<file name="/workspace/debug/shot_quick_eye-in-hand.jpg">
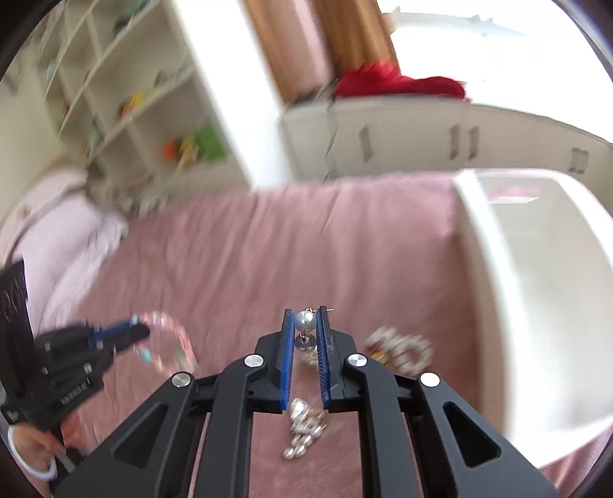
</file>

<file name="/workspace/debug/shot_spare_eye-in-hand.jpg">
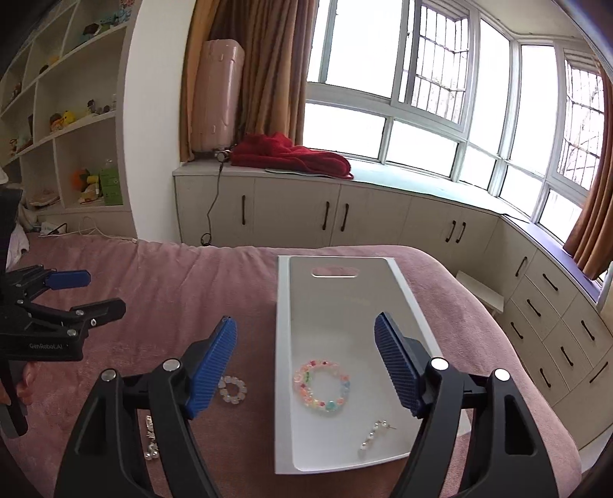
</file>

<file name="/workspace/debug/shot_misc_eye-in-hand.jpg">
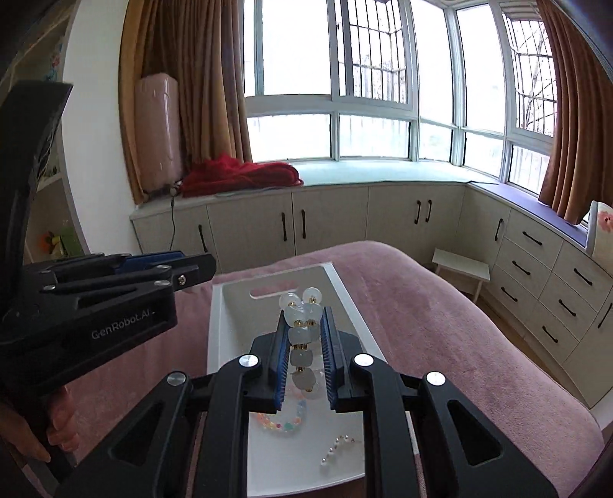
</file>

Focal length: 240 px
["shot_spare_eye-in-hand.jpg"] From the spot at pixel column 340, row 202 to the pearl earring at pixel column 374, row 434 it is 87.8 cm.
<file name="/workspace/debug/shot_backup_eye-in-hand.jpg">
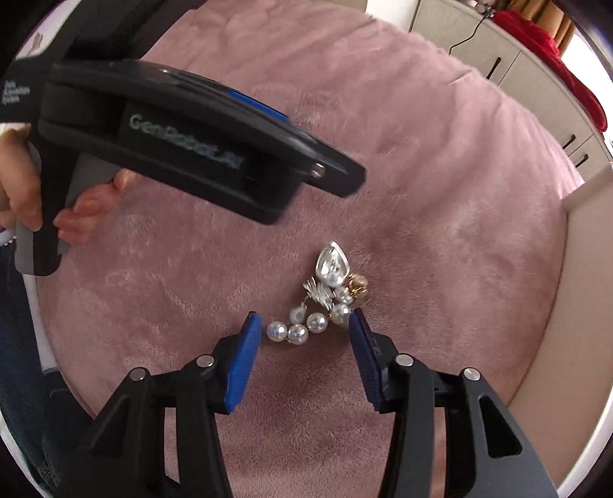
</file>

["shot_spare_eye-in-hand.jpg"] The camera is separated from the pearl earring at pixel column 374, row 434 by 22.3 cm.
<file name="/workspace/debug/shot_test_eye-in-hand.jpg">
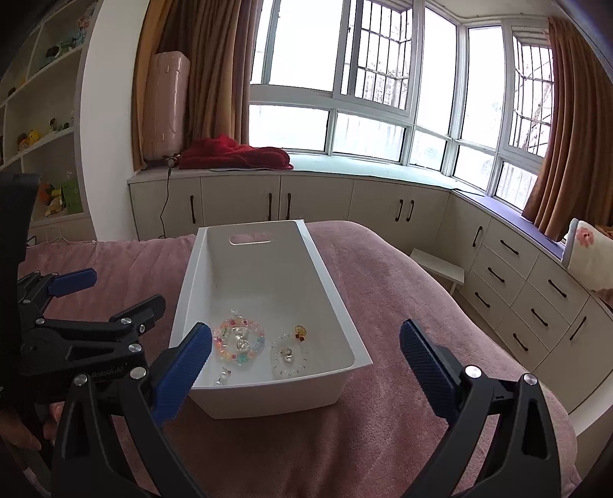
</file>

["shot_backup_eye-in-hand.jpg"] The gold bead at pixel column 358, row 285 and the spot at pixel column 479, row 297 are 9.8 cm apart.
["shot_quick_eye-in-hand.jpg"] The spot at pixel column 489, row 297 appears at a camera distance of 16.1 cm.
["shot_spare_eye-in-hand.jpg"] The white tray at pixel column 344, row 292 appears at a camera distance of 39.2 cm.
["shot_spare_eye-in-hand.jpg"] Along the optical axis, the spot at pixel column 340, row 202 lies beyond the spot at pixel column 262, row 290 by 55.6 cm.
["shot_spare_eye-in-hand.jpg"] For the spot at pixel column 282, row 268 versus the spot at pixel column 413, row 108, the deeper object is the spot at pixel column 413, row 108.
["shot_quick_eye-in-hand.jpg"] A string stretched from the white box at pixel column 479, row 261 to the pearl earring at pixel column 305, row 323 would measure 19.5 cm.
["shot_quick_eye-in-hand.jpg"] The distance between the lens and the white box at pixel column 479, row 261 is 19.2 cm.
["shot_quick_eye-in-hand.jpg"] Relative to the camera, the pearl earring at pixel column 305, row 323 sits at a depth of 11.4 cm.
